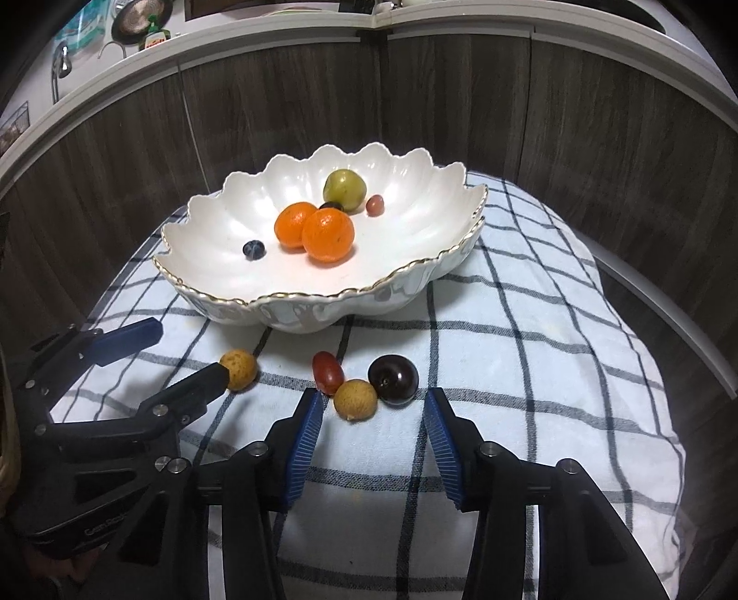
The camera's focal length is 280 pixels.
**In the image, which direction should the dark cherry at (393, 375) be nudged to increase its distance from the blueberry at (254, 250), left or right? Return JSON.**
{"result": "right"}

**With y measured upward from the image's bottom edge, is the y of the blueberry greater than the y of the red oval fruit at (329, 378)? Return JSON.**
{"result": "yes"}

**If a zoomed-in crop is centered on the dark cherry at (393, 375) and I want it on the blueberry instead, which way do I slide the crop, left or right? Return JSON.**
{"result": "left"}

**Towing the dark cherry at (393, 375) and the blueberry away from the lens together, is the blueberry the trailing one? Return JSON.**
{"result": "no"}

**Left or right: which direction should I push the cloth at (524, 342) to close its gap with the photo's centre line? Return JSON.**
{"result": "left"}

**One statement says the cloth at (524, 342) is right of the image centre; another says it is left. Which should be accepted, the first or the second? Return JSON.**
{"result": "the first"}

